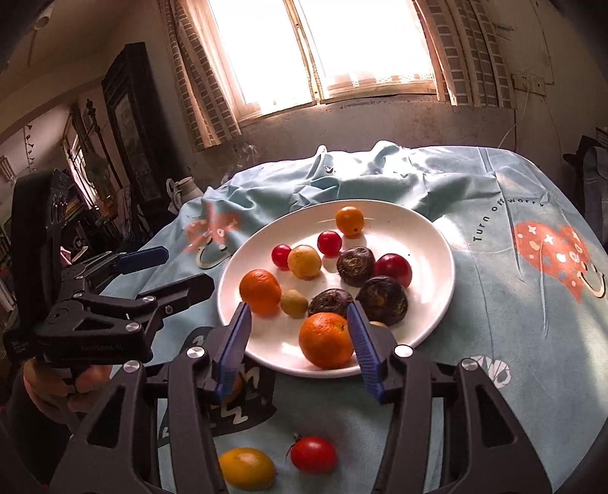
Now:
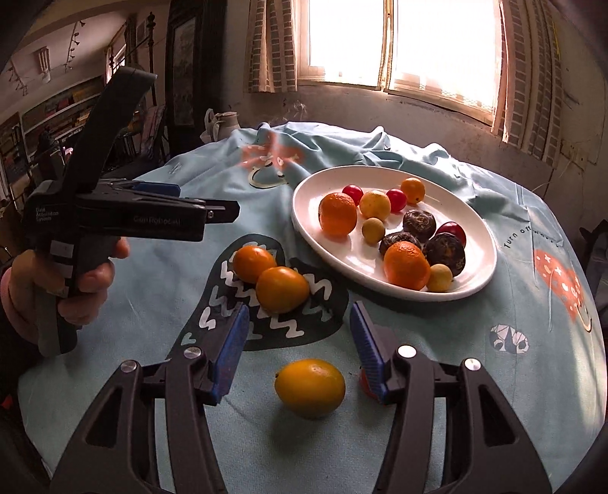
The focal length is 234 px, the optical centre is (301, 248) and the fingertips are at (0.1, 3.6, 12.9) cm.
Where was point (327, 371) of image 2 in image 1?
[256, 458]
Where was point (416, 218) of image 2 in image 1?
[349, 262]
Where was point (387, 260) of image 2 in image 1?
[302, 343]
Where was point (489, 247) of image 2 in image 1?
[445, 259]
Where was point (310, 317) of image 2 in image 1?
[251, 402]
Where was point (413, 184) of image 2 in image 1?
[347, 214]
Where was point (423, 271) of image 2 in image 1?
[339, 346]
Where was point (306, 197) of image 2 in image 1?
[236, 275]
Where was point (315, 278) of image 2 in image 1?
[245, 369]
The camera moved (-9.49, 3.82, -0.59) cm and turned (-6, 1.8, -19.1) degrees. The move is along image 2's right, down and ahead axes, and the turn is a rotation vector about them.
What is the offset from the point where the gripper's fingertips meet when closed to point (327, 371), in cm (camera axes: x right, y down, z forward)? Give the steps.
Match in image 1: (256, 458)
Lens distortion: too large to triangulate
Depth ≈ 12.0 cm
Right of the camera ≈ 1.5 cm
Down from the camera ≈ 7.0 cm
Offset = (right, down, depth) − fingertips = (1.5, 7.0, 12.0) − (0.1, 3.6, 12.9) = (1.4, 3.4, -0.9) cm
If I closed now, would that point be between the fingertips? no
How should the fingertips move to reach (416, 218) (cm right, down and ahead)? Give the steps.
Match in image 1: (349, 262)
Lens distortion: too large to triangulate
Depth ≈ 24.7 cm
Right of the camera ≈ 13.4 cm
Down from the camera ≈ -3.4 cm
Offset = (right, down, depth) − fingertips = (13.4, -3.4, 24.7) − (0.1, 3.6, 12.9) = (13.3, -7.0, 11.8) cm
If I closed now, would that point be between the fingertips? no
